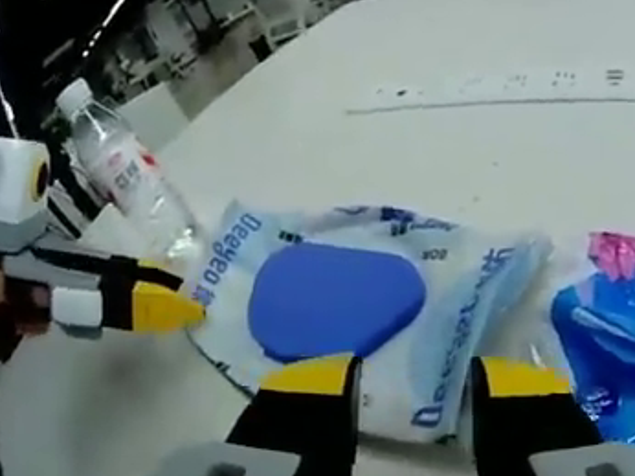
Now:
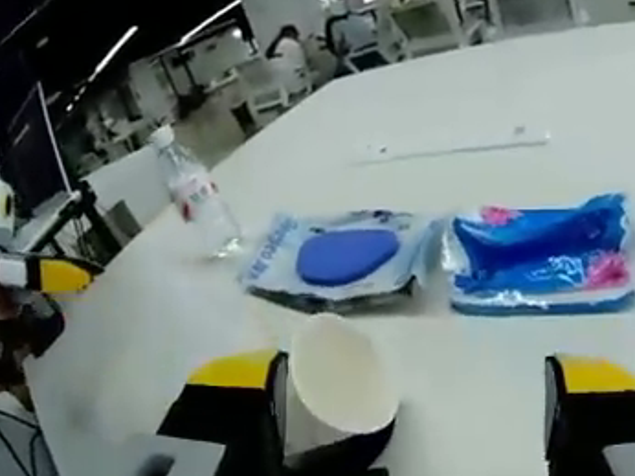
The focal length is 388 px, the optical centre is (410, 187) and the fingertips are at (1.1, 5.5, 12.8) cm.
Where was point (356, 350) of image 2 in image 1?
out of view
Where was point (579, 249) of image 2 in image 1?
out of view
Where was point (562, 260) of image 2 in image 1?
out of view
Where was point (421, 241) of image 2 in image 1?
[472, 300]
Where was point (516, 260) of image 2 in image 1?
out of view
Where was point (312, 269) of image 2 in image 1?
[273, 325]
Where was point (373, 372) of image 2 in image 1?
out of view
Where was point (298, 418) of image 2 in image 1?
out of view
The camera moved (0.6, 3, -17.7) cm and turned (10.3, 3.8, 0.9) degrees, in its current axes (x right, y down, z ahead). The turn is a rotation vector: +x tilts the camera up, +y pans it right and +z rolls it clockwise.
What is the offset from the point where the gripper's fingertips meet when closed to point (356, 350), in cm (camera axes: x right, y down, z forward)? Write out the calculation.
In image 1: out of view, so can't triangulate
Depth ≈ 19.3 cm
Right of the camera ≈ -2.8 cm
Down from the camera ≈ 8.7 cm
From the fingertips = (right, down, depth) - fingertips = (-2.8, 8.7, 19.3) - (1.1, 5.5, 12.8) = (-3.9, 3.2, 6.5) cm
Between the fingers? no
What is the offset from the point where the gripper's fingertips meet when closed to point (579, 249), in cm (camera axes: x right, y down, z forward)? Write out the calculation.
In image 1: out of view, so can't triangulate
Depth ≈ 25.1 cm
Right of the camera ≈ 11.8 cm
Down from the camera ≈ 4.3 cm
From the fingertips = (right, down, depth) - fingertips = (11.8, 4.3, 25.1) - (1.1, 5.5, 12.8) = (10.7, -1.2, 12.3) cm
Between the fingers? no
